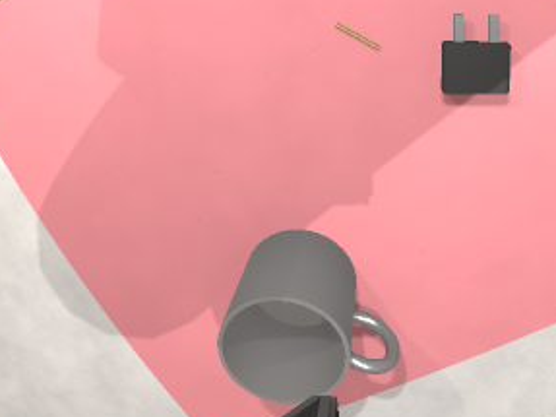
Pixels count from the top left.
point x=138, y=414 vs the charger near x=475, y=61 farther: point x=138, y=414
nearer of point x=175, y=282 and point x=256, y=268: point x=256, y=268
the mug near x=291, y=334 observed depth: 17.3 inches
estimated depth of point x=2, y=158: 17.3 inches
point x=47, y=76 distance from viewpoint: 16.1 inches
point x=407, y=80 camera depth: 14.5 inches
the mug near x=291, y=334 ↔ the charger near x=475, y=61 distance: 9.3 inches
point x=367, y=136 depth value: 15.2 inches
